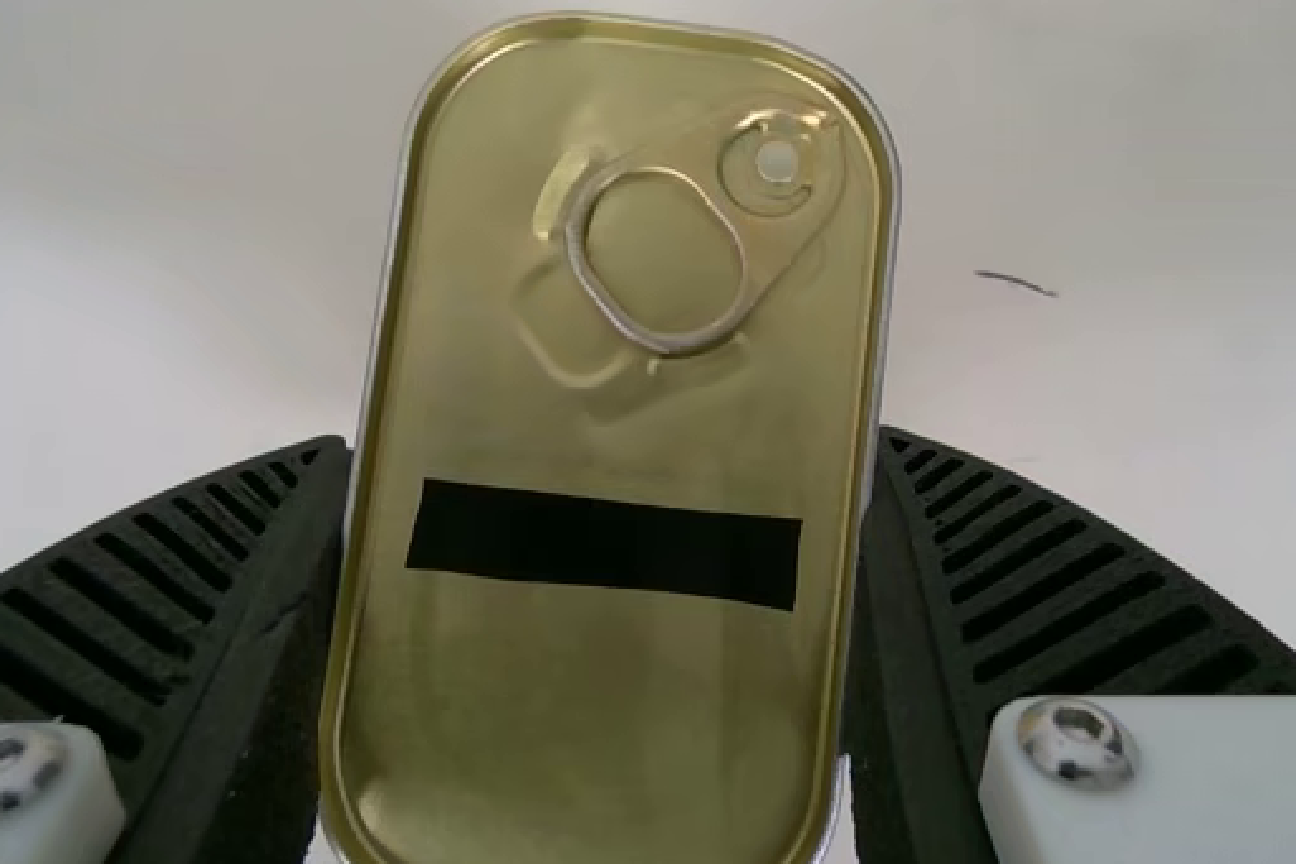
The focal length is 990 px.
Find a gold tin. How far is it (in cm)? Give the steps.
Location: (622, 413)
Endpoints: (360, 451), (859, 514)
Apparent size = sqrt((859 - 360)^2 + (514 - 451)^2) = 503 px
Actual size ≈ 5.8 cm
Depth = focal length * actual size / apparent size = 990 * 5.8 / 503 = 11.4 cm
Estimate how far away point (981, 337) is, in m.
0.251
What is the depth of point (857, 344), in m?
0.115
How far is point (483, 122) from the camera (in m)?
0.118
